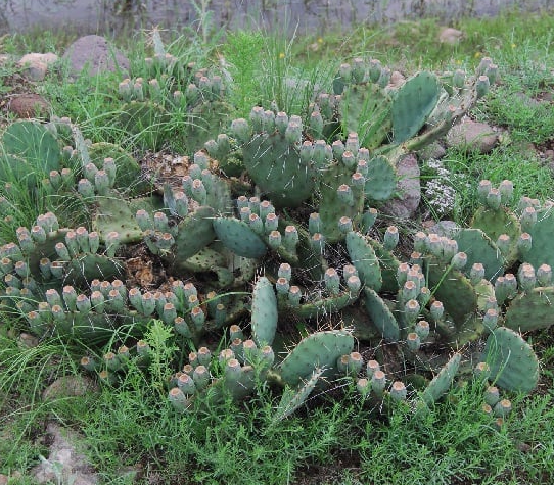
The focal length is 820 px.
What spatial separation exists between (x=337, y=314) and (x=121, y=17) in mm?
4526

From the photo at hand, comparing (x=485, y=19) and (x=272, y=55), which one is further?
(x=485, y=19)

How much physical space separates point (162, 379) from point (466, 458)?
3.51ft

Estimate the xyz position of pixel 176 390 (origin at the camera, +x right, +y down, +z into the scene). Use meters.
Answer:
(-0.32, 0.47, 2.63)

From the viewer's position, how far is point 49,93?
429cm

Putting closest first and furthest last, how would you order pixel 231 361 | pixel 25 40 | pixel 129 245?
1. pixel 231 361
2. pixel 129 245
3. pixel 25 40

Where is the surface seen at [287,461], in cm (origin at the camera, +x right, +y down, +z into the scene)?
(3, 71, 267)

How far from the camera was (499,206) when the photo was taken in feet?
10.3

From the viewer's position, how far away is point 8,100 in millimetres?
4411

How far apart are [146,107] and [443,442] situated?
1997 millimetres

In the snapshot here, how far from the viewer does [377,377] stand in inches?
105

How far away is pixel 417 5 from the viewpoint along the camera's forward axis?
687 centimetres

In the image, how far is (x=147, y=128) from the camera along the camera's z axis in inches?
140

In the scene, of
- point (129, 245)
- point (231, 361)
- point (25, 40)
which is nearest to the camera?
point (231, 361)

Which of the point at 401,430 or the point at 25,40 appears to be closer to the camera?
the point at 401,430

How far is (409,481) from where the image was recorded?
2.65m

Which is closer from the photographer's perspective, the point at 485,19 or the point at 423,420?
the point at 423,420

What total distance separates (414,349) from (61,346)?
4.17ft

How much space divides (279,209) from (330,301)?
1.89 ft

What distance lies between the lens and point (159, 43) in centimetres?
417

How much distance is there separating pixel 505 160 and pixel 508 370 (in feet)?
4.79

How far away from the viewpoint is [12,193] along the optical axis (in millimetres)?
3399

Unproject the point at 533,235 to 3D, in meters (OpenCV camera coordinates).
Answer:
(0.98, -0.03, 3.13)
